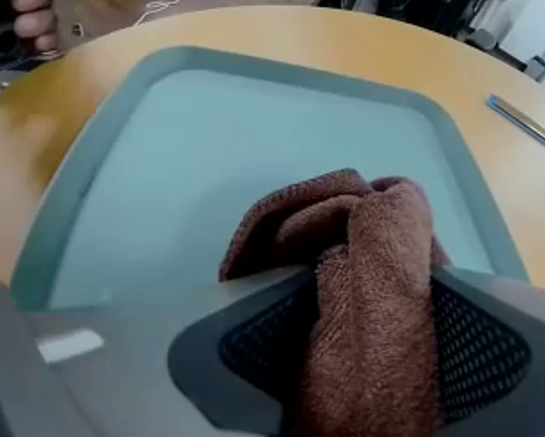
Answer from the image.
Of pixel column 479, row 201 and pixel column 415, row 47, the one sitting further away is pixel column 415, row 47.
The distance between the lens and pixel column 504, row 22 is 1954 mm.
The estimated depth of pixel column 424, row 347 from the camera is 75 mm.
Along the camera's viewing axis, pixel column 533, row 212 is 155 mm out.
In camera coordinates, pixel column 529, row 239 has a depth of 144 mm.
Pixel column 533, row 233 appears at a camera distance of 146 mm.
